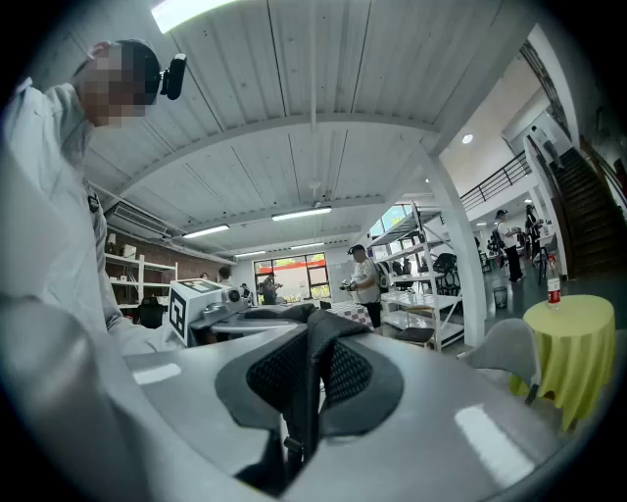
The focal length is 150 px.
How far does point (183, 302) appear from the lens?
143mm

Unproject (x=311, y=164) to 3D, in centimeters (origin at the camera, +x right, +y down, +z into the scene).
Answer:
(-4.3, -124.8, 197.6)

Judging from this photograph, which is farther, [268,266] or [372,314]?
[268,266]

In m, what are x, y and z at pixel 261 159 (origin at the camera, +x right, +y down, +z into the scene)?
(-0.703, -1.206, 1.728)

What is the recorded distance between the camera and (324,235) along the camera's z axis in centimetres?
423.3

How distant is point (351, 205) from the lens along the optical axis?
304.4cm

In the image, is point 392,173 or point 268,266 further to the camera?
point 268,266

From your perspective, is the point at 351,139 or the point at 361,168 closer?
the point at 351,139

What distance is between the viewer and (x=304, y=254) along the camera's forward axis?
4423 mm

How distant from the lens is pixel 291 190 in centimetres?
253.8

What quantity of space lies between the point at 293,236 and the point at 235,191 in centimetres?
223.4

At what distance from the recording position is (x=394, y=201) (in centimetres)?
282.1

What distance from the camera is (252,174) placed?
6.440ft

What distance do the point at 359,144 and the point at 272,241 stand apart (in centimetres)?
333.8

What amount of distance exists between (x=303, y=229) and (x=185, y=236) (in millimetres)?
3000

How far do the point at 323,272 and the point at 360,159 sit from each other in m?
3.172

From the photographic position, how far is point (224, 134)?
3.890ft
